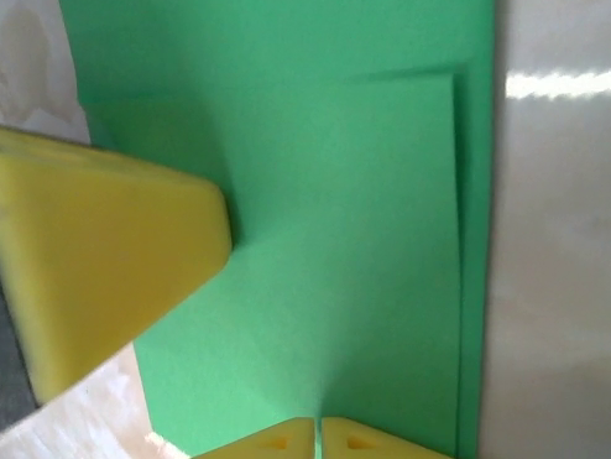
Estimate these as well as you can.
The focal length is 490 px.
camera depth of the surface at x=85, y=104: 11.2cm
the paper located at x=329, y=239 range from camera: 7.8cm
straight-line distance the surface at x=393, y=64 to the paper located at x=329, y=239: 2.8cm
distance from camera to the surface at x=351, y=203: 7.4cm
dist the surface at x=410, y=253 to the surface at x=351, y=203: 1.2cm
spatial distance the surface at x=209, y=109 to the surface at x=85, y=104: 4.2cm
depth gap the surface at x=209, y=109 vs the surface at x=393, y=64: 2.3cm
